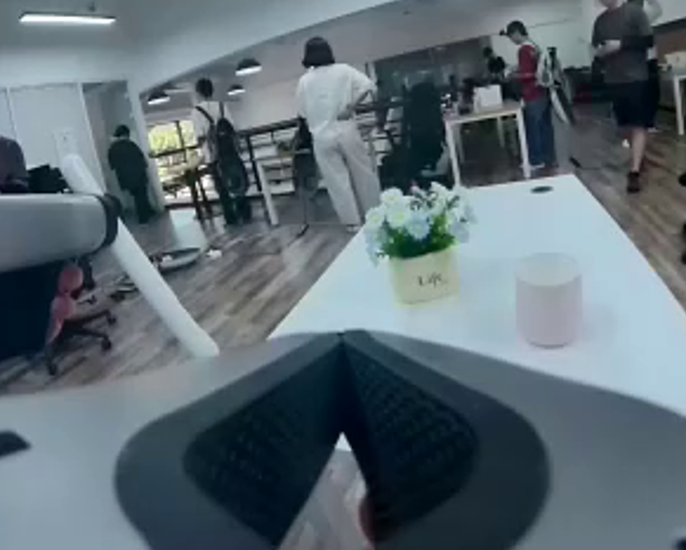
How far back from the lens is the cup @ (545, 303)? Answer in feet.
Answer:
1.3 ft
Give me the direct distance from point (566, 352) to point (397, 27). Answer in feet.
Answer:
16.0 ft
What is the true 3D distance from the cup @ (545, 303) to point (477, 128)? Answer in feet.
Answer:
15.2 ft
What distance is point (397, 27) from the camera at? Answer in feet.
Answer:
12.9 ft
